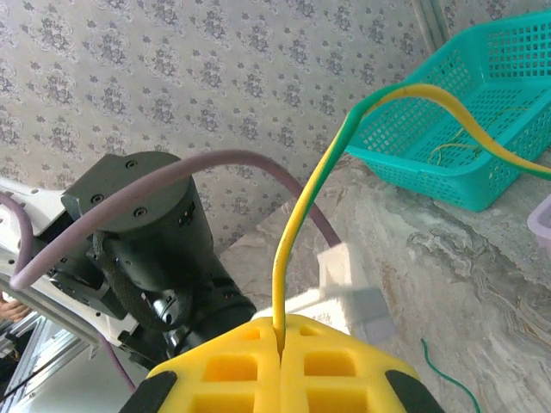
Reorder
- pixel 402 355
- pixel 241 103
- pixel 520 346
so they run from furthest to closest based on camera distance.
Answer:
pixel 241 103, pixel 402 355, pixel 520 346

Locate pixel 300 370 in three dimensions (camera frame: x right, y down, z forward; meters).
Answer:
(0.005, 0.032, 0.065)

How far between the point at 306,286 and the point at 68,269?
0.352 m

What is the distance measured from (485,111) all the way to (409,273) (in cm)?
34.2

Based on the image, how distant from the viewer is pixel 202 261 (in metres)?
0.197

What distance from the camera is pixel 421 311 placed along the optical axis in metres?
0.384

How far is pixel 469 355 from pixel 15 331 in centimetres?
125.6

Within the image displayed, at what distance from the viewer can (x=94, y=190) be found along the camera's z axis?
171 mm

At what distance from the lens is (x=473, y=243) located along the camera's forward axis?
1.339ft

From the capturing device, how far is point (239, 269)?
2.121 ft

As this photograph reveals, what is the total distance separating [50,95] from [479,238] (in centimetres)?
70.1

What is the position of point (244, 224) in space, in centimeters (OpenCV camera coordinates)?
(-7.4, 4.2, 78.8)

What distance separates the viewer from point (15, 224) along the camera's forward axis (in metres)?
0.253

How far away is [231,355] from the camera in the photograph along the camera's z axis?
72 millimetres

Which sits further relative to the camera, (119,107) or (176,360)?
(119,107)

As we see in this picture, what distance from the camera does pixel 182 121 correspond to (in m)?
0.660

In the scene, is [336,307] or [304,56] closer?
[336,307]
